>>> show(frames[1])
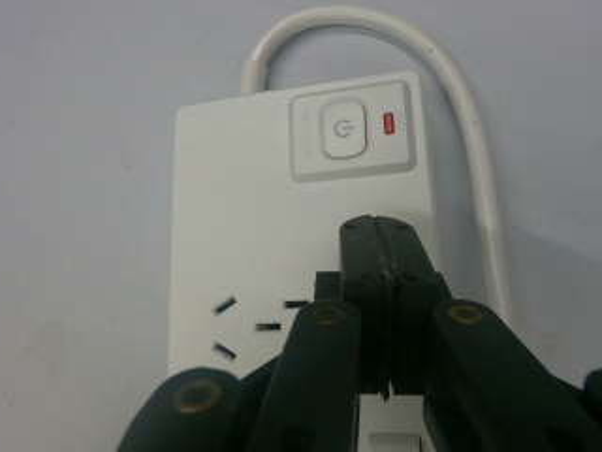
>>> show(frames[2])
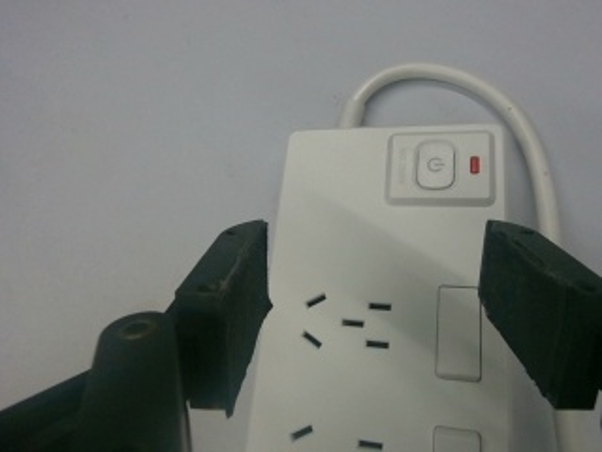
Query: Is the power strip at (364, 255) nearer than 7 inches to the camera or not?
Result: Yes
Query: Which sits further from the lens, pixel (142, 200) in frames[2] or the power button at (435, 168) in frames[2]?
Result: Pixel (142, 200) in frames[2]
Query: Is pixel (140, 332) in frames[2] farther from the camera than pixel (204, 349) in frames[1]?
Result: No
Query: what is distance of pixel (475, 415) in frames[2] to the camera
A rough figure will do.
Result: 5 inches
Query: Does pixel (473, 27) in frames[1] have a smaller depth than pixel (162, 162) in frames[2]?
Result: Yes
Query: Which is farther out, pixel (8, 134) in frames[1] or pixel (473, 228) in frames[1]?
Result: Pixel (8, 134) in frames[1]
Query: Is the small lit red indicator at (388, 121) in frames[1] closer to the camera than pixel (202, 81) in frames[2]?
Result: Yes
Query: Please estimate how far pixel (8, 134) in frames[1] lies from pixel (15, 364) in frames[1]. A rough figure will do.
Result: 4 inches
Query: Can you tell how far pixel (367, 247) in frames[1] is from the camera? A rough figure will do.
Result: 3 inches
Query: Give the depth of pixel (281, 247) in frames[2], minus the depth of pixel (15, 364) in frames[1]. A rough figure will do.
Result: -1 inch
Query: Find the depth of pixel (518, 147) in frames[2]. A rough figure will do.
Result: 6 inches
